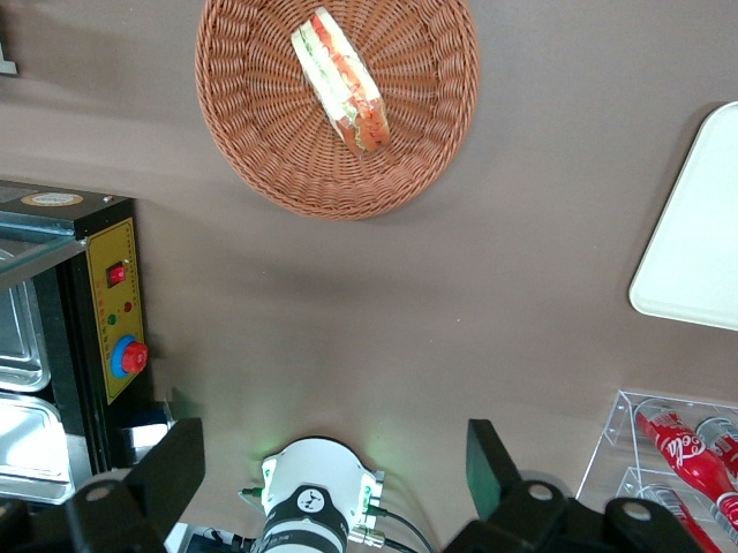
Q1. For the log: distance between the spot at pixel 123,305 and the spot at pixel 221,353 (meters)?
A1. about 0.152 m

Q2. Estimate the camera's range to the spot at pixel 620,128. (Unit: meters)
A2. about 0.510 m

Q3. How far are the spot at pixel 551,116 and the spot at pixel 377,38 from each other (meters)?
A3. about 0.215 m

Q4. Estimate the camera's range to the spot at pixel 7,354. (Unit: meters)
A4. about 0.573 m

